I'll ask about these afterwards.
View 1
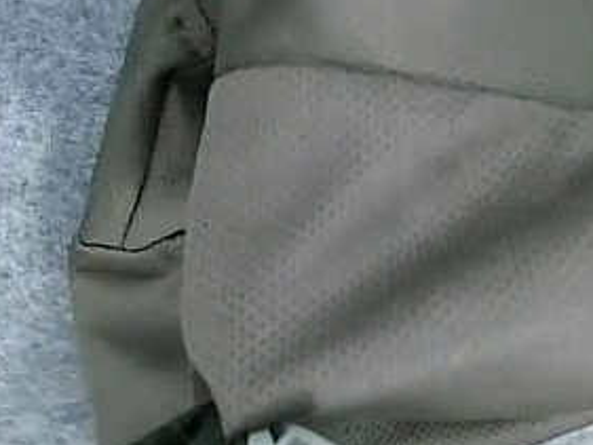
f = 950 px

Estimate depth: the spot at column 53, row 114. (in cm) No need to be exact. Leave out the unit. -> 20
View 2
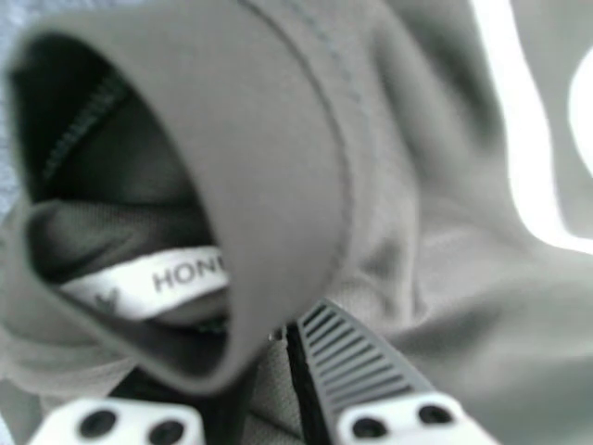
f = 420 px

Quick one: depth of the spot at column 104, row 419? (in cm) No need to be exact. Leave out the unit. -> 7
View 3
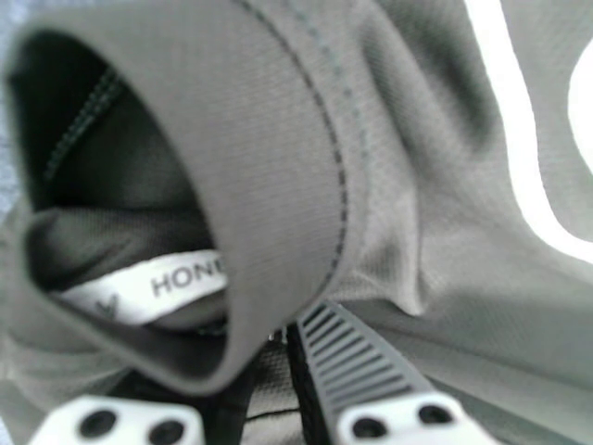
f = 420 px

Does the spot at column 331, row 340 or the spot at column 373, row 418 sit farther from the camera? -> spot at column 331, row 340
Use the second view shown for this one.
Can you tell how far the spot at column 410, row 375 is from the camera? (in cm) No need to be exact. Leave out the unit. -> 8
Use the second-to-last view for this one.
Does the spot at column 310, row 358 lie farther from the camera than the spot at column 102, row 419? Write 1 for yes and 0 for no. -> 1
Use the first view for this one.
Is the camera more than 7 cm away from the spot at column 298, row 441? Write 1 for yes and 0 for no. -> 1
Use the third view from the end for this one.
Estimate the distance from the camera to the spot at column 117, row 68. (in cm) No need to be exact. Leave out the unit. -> 20
